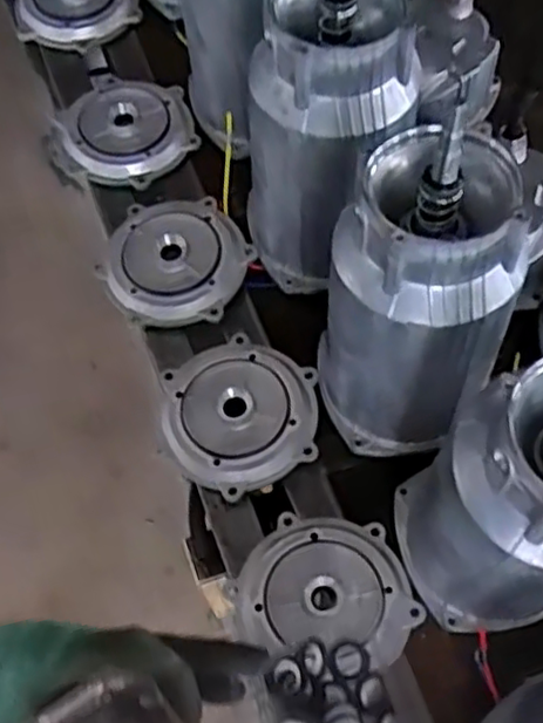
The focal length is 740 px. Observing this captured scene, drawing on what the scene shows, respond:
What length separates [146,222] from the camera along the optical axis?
27.07 inches

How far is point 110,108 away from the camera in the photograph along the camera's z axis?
0.75m

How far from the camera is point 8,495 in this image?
5.037 feet

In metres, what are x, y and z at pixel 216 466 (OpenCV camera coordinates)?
(-0.043, 0.082, 0.563)

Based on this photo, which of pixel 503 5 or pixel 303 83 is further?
pixel 503 5

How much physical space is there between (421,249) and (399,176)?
2.96 inches

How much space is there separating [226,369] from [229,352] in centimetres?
2.2

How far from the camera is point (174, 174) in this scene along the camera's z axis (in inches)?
29.00

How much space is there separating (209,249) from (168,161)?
4.88 inches

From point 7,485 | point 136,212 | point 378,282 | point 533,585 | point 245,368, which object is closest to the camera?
point 533,585

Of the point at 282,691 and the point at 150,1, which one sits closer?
the point at 282,691

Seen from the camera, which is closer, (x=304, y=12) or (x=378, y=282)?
(x=378, y=282)

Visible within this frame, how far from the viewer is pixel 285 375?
23.63 inches

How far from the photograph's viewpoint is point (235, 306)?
647mm

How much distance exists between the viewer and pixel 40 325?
5.253 feet

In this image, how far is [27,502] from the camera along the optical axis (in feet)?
5.03

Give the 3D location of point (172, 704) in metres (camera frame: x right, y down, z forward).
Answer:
(-0.046, 0.158, 0.322)

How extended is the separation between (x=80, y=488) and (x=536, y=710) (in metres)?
1.23

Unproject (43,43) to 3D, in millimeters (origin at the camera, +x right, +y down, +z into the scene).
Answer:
(-236, -322, 830)

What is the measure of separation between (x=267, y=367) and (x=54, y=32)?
0.46 m

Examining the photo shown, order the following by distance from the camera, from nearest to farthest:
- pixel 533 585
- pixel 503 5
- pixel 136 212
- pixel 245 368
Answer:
pixel 533 585, pixel 245 368, pixel 136 212, pixel 503 5

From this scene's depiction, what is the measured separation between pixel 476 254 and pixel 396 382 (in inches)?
4.42

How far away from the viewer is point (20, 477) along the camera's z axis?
5.073ft
